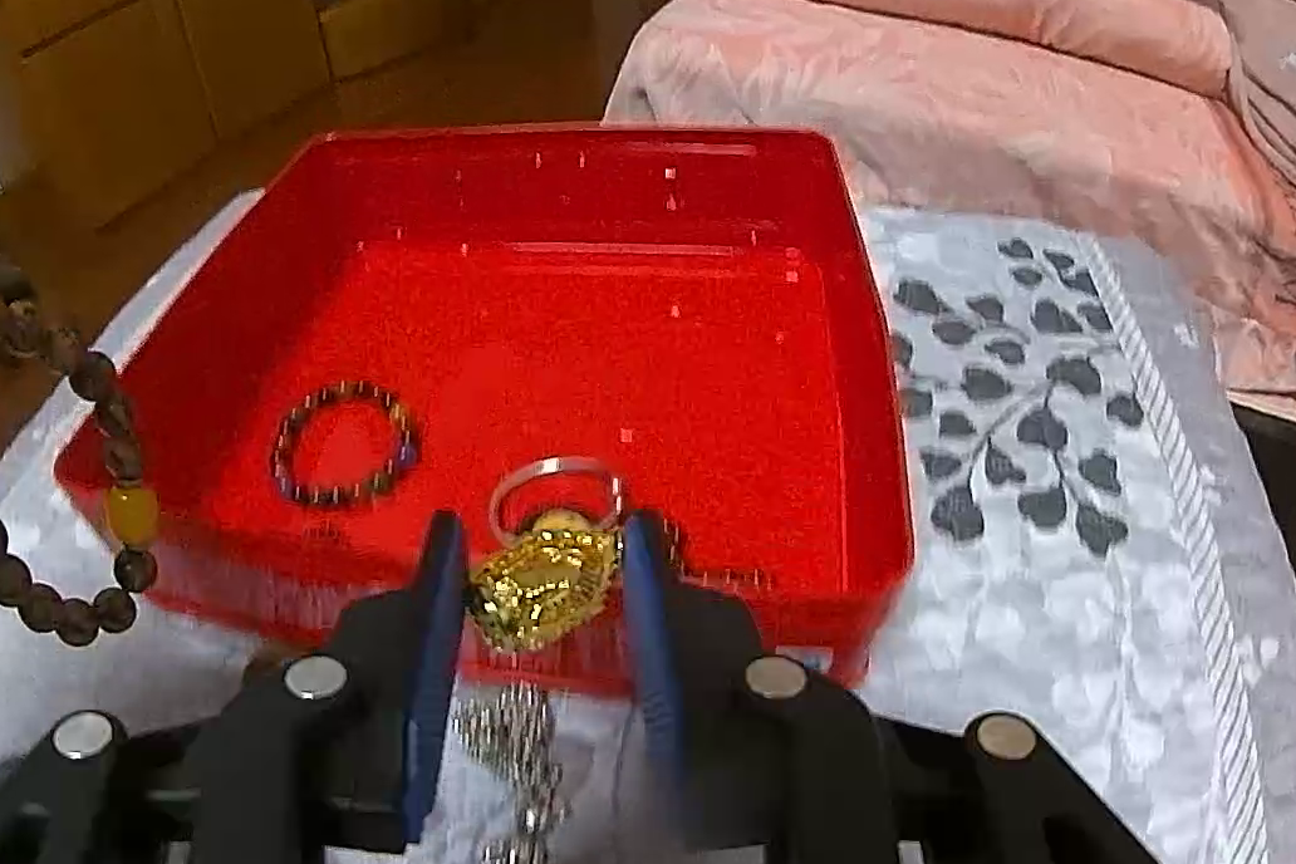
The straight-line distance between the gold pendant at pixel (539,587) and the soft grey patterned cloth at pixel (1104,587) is 0.212 metres.
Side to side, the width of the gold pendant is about 0.017 metres.
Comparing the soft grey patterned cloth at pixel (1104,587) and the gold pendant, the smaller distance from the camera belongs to the gold pendant.
